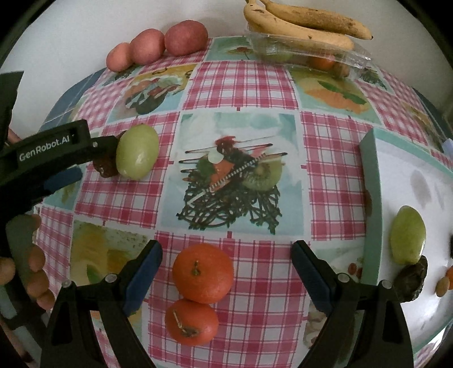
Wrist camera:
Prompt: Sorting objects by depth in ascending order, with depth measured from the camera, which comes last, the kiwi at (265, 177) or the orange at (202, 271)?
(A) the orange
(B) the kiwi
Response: (B) the kiwi

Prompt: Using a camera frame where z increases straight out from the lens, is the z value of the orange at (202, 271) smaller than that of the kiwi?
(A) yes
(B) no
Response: (A) yes

